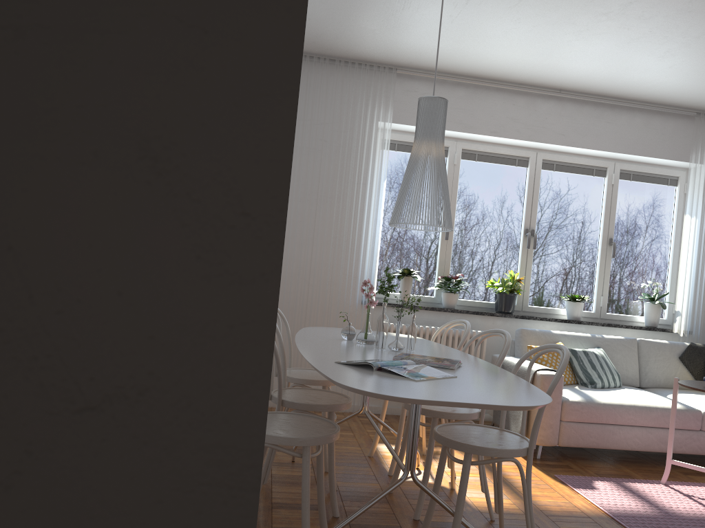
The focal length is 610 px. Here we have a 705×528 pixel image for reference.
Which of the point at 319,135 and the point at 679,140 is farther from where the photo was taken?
the point at 679,140

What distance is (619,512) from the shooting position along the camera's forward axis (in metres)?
3.25

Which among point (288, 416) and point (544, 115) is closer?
point (288, 416)

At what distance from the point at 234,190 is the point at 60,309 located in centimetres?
11

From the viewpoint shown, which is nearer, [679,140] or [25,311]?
[25,311]

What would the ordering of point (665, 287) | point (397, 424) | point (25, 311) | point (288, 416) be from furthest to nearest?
point (665, 287)
point (397, 424)
point (288, 416)
point (25, 311)

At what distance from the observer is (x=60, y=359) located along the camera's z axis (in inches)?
12.4

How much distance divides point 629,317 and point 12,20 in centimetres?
604

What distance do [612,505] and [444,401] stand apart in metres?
2.10

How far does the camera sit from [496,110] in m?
5.25

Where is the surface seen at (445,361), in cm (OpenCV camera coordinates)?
(40, 38, 265)

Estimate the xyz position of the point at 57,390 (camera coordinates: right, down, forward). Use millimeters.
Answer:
(-153, 60, 316)

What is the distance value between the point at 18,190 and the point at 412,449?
226cm

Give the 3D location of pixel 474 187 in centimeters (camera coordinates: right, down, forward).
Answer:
(109, -79, 550)

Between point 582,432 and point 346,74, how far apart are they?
327cm

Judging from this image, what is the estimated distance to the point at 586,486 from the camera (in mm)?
3652

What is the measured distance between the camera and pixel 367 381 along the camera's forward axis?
80.7 inches

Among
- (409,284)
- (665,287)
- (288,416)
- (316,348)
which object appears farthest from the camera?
(665,287)

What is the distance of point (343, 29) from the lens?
4440 millimetres

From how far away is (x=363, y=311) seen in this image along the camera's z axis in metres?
5.03

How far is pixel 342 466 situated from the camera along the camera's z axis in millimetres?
3606

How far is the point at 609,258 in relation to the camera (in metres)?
5.64

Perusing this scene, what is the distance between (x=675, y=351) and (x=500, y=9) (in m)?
3.16
